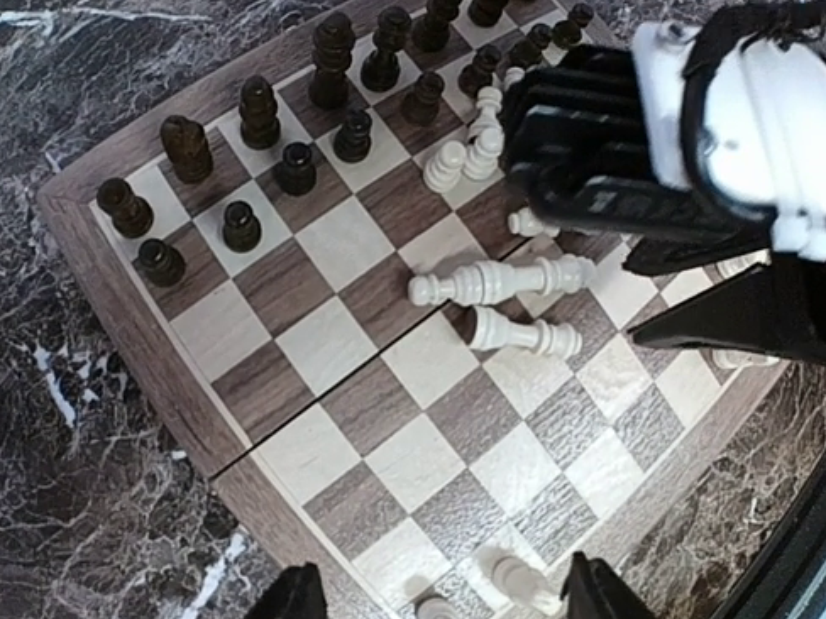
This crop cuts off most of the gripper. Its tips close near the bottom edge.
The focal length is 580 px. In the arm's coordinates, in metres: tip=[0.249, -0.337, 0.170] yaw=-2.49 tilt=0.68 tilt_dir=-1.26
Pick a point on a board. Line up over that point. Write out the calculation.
Board: at (349, 241)
Spot straight below the gripper: (356, 493)
Offset right in the picture ≈ -0.004 m
Offset up in the picture ≈ 0.101 m
Picture right, in the arm's axes = (cos(yaw), sin(yaw)) = (cos(-2.49), sin(-2.49)) = (-0.795, -0.606)
Picture up, in the arm's axes = (-sin(yaw), cos(yaw)) = (0.606, -0.795)
Move = offset right * picture right + offset up * picture up = -0.004 * (-0.795, -0.606) + 0.101 * (0.606, -0.795) = (0.064, -0.078) m
Target = tip + move = (0.249, -0.337) + (0.064, -0.078) = (0.313, -0.415) m
Distance to move = sqrt(0.064^2 + (-0.078)^2) = 0.101 m
Already lined up (within 0.02 m)? 0.101 >= 0.02, so no
